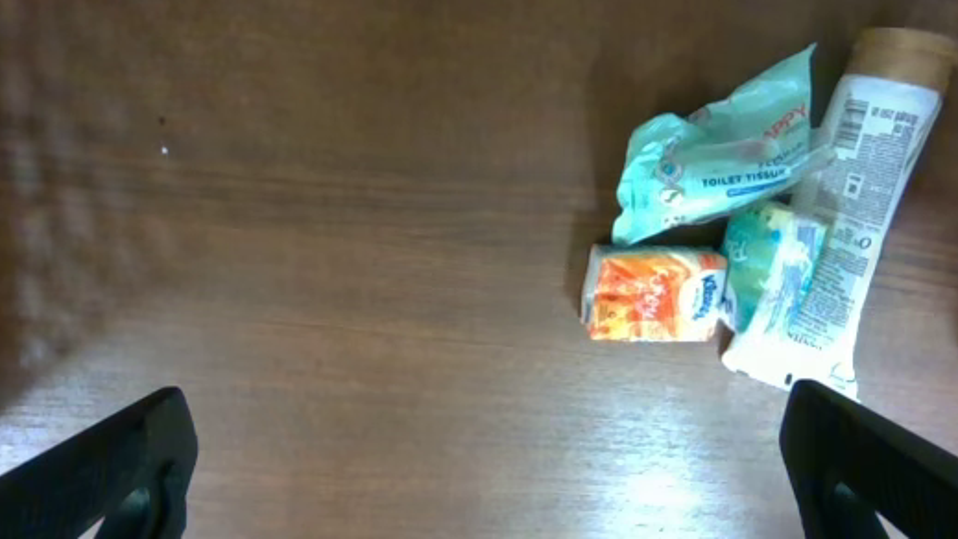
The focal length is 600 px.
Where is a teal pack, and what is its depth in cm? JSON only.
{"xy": [718, 159], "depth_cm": 30.9}
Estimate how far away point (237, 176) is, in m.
0.318
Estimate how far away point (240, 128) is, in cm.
31.2
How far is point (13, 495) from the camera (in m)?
0.062
